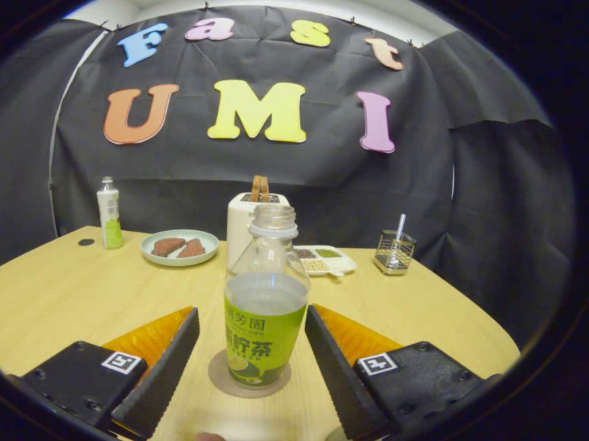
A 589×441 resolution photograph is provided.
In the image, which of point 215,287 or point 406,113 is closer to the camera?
point 215,287

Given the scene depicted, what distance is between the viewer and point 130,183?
0.581 m

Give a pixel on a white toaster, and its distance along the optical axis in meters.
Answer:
[245, 217], 0.378 meters

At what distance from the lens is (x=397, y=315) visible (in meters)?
0.313

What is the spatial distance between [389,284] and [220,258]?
398 mm

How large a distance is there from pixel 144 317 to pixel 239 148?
62.9 cm

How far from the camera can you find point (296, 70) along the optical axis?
646 mm

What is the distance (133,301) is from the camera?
0.815ft

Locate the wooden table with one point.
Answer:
(62, 295)

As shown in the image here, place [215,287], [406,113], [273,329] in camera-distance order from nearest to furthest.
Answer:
1. [273,329]
2. [215,287]
3. [406,113]

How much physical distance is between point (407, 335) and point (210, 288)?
35.1 cm

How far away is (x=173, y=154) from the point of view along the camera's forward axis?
614 millimetres

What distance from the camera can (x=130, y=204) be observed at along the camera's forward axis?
0.597 metres

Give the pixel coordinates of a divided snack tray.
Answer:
[326, 259]

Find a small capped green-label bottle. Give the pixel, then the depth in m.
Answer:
(109, 213), 0.377 m

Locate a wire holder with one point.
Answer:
(395,251)

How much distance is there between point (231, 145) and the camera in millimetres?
663

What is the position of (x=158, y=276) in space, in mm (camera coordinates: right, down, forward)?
(-258, 125, 344)

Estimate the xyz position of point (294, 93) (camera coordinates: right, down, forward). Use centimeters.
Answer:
(2.3, -54.5, 67.9)

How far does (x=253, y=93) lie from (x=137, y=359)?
33.59 inches

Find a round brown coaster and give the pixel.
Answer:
[224, 380]

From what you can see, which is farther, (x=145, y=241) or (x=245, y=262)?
(x=145, y=241)

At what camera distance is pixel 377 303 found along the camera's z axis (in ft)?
1.166
